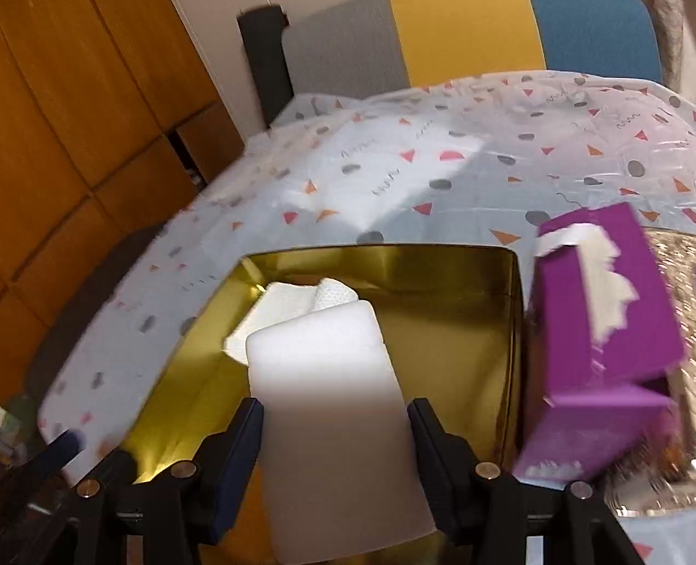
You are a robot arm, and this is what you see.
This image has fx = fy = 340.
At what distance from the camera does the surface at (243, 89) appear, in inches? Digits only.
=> 49.5
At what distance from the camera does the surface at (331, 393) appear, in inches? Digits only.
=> 4.4
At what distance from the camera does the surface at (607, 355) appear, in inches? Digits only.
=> 3.5
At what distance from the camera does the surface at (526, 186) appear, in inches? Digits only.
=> 15.4
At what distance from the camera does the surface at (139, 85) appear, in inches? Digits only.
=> 36.0
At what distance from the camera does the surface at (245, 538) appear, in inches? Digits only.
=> 7.2
